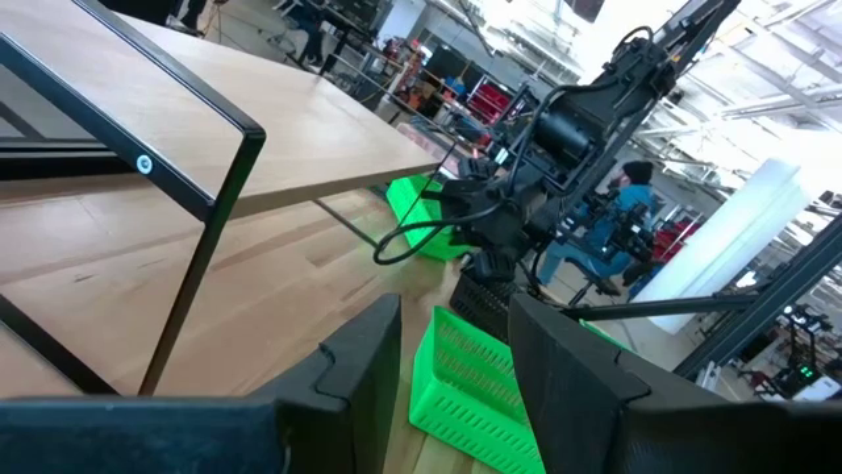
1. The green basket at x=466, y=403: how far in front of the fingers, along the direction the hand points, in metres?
about 0.170 m
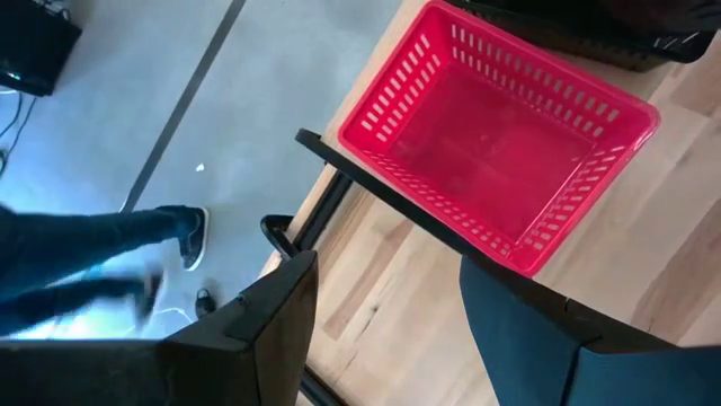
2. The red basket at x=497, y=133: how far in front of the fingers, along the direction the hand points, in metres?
about 0.175 m
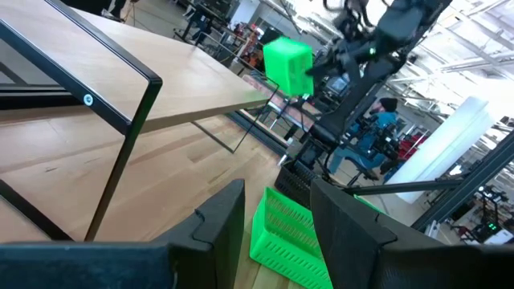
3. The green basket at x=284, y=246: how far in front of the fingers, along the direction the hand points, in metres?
about 0.170 m
